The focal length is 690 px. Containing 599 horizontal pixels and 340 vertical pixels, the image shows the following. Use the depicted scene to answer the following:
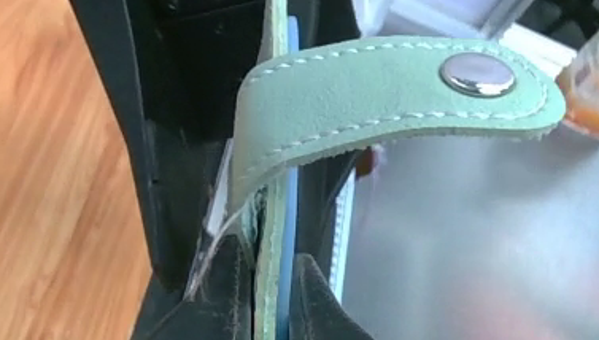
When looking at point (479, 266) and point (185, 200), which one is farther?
point (479, 266)

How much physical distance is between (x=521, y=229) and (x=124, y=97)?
0.61 m

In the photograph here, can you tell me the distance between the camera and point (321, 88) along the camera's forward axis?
10.0 cm

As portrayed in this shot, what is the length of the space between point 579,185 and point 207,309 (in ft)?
2.60

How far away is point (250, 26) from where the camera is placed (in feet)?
0.74

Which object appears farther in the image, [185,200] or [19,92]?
[19,92]

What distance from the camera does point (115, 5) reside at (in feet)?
0.65

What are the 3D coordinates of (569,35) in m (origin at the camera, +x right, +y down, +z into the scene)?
(0.998, -0.497, 2.564)

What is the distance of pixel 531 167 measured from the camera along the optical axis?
80.2 cm

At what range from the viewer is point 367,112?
3.72 inches

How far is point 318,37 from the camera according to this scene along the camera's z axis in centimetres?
21.0

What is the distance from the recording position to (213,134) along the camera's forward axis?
0.807 feet

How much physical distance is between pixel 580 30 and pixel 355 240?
2237 mm

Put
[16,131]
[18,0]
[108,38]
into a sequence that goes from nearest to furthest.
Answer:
[108,38]
[16,131]
[18,0]

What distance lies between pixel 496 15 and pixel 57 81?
572 mm

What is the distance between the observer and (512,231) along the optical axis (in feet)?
2.39

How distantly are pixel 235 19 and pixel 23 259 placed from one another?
35.7 centimetres

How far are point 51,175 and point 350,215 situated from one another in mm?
271

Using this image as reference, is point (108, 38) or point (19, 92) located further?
point (19, 92)

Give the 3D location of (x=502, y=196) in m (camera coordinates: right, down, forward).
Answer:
(0.221, 0.029, 0.755)

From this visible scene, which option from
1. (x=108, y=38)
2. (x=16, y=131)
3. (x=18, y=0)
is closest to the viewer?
(x=108, y=38)

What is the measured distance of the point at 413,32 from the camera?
0.87m

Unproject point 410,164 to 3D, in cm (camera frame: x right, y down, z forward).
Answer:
(11.7, -0.6, 72.9)
